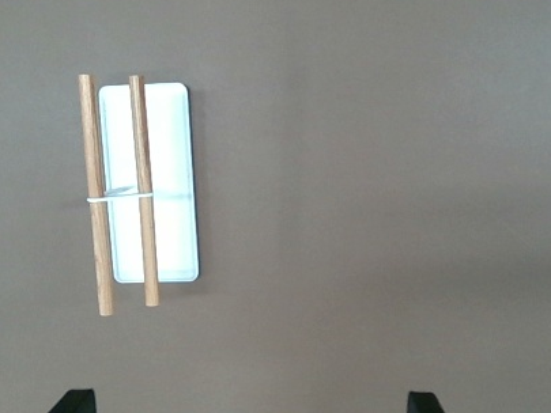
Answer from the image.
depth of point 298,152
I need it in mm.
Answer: around 641 millimeters
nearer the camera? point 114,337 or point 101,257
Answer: point 101,257
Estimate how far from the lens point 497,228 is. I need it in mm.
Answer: around 638 millimeters
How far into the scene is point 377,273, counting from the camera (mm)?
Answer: around 652 millimeters
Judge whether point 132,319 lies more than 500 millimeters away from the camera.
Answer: yep
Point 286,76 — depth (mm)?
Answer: around 632 millimeters
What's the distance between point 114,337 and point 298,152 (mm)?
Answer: around 335 millimeters
